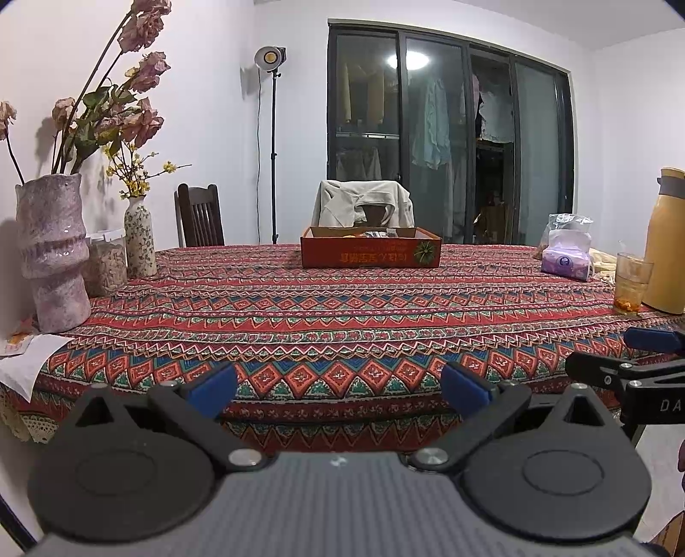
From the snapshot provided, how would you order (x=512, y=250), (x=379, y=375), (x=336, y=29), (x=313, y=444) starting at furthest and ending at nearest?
1. (x=336, y=29)
2. (x=512, y=250)
3. (x=379, y=375)
4. (x=313, y=444)

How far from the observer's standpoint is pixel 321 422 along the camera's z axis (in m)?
0.286

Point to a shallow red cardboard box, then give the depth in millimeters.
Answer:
[370,252], 731 millimeters

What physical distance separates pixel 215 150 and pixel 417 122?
1.670m

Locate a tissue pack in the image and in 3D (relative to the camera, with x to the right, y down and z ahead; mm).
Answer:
[567, 255], at (576, -79, 666)

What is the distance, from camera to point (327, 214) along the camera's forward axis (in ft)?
5.399

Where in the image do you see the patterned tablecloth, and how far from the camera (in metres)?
(343, 316), 0.456 metres

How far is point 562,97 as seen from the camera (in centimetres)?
213.8

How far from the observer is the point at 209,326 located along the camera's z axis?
416mm

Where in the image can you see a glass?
(633,282)

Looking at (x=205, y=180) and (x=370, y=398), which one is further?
(x=205, y=180)

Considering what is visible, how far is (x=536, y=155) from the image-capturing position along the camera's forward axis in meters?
2.327

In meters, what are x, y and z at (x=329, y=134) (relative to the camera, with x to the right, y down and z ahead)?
(-0.086, -1.120, 2.186)

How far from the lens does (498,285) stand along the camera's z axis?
0.604 metres

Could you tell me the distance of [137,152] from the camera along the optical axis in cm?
75.2

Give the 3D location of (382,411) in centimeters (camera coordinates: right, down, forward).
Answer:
(4.0, 11.9, 28.9)

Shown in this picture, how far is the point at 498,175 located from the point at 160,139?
11.375ft

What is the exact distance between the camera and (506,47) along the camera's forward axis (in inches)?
76.23

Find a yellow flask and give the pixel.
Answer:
(668, 240)

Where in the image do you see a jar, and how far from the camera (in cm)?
[104, 265], 51.5 cm

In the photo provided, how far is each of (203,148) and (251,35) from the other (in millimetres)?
1332

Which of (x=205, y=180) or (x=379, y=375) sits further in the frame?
(x=205, y=180)

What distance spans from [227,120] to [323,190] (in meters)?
0.696
